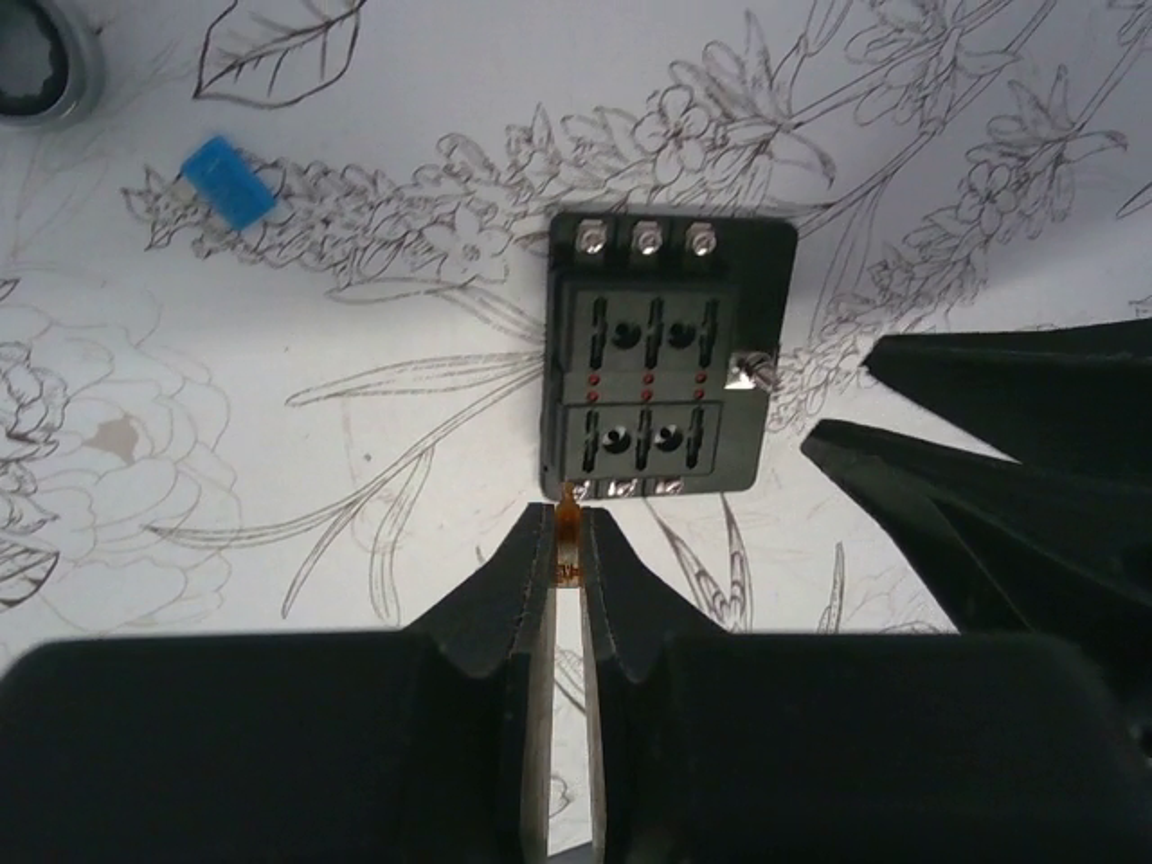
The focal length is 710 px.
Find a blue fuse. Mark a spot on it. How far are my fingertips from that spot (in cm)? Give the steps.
Where the fingertips would meet: pixel (547, 519), depth ≈ 15.0 cm
Blue fuse: pixel (218, 171), depth ≈ 16.4 cm
Forward = object depth − fingertip depth = 16.4 − 15.0 = 1.4 cm
Right of the fingertips ≈ -7.8 cm
Down from the fingertips ≈ -8.0 cm
Straight-line distance = √(forward² + right² + down²) = √(1.4² + (-7.8)² + (-8.0)²) = 11.3 cm
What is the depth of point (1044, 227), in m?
0.219
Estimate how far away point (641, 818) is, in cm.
4.8
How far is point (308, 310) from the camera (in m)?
0.184
